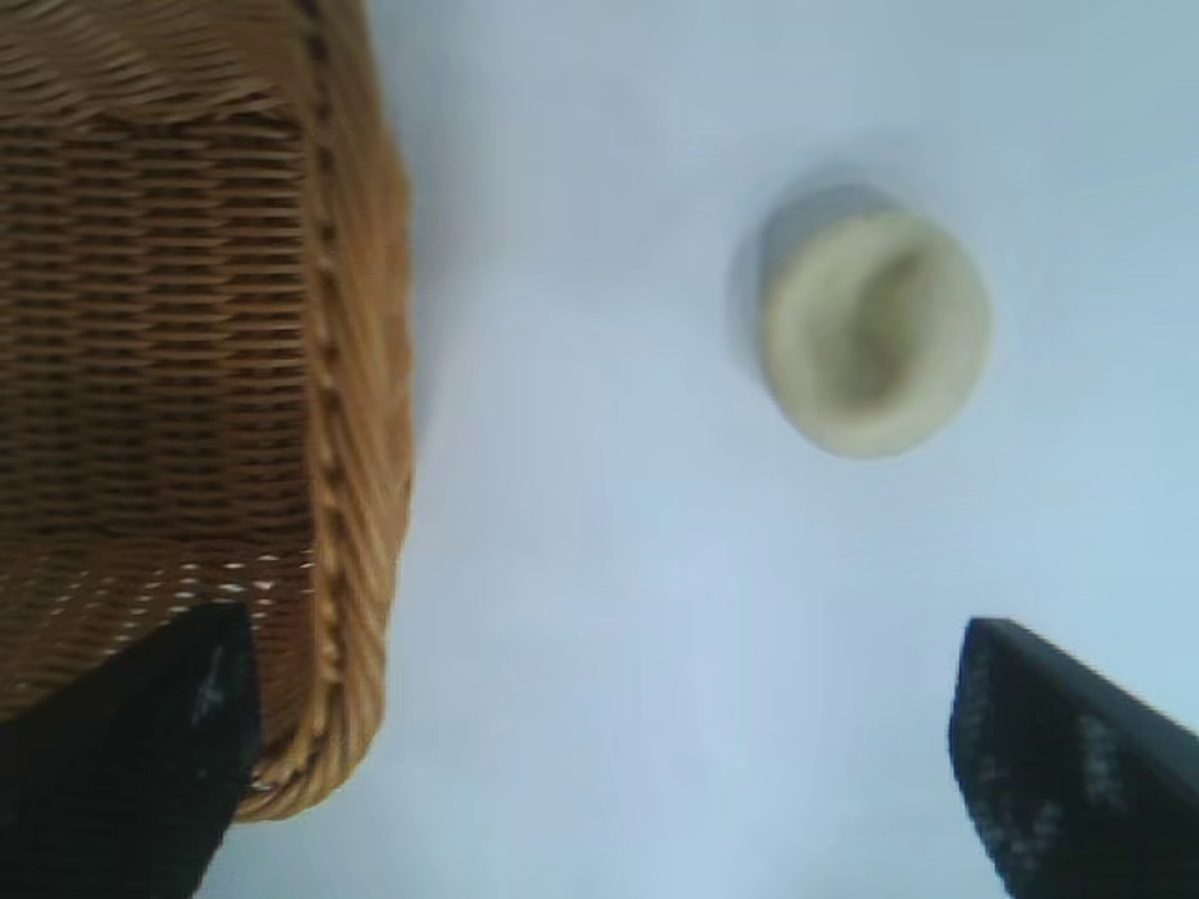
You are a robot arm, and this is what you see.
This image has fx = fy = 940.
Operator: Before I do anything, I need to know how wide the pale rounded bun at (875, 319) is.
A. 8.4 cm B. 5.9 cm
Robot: B
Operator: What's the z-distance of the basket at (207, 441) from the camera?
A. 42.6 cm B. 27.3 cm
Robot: B
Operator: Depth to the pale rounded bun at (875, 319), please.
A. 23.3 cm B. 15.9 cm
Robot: A
